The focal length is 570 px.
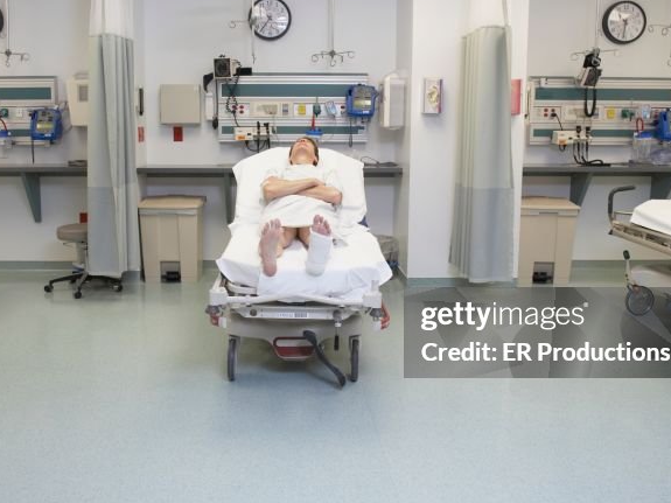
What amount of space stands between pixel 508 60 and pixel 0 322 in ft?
14.4

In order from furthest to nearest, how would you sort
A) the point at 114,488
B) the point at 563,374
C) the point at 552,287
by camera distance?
the point at 552,287 > the point at 563,374 > the point at 114,488

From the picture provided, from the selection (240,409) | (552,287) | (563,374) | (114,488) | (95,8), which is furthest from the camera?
(552,287)

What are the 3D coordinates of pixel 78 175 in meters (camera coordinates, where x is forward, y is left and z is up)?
(5.44, 2.54, 0.75)

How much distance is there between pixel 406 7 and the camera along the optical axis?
16.8ft

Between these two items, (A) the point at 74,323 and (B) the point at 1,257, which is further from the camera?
(B) the point at 1,257

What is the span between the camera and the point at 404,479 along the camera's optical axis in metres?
2.53

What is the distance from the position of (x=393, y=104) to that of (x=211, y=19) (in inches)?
78.4

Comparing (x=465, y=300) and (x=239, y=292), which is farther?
(x=465, y=300)

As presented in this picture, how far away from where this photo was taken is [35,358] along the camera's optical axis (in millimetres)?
3584

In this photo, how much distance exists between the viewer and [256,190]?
158 inches

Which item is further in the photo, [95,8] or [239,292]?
[95,8]

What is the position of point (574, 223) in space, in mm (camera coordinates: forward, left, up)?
(5380, -2138, 272)

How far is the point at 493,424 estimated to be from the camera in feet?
9.89

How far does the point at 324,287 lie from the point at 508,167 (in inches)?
93.2

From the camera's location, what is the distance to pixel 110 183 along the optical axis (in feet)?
15.6

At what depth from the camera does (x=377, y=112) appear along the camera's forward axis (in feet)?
18.5

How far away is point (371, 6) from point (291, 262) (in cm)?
343

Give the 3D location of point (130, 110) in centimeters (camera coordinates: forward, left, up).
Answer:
(484, 181, 125)

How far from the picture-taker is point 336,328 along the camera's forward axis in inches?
124

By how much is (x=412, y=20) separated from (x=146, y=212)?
2.94 metres

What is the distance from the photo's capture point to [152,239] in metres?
5.24

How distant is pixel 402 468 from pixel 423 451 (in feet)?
0.59
